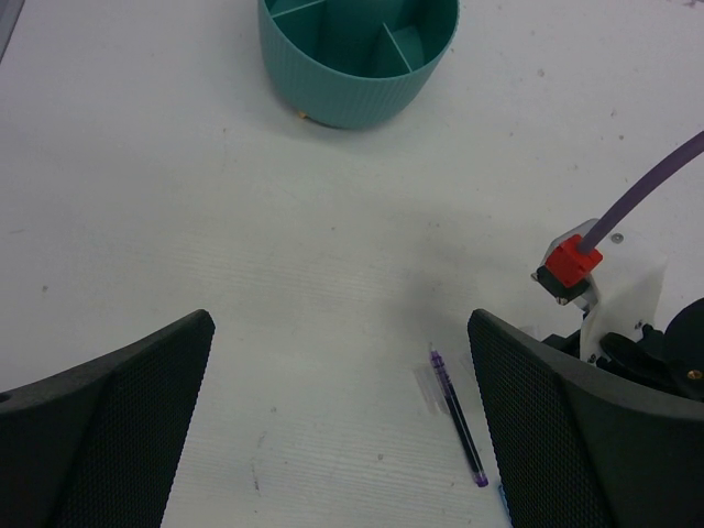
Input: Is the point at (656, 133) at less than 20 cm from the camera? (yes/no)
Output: No.
